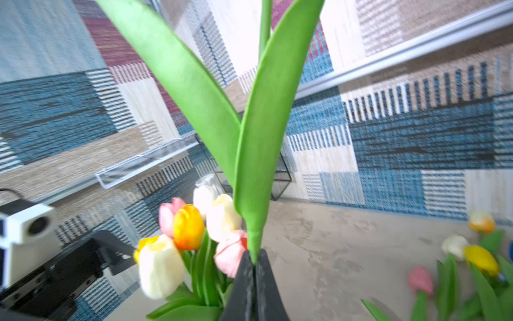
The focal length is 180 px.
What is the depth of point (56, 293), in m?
0.23
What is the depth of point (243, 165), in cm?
7.2
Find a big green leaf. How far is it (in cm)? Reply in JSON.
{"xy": [282, 61], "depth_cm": 6.3}
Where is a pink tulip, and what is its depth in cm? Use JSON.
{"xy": [230, 250], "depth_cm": 15.2}
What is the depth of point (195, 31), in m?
0.72
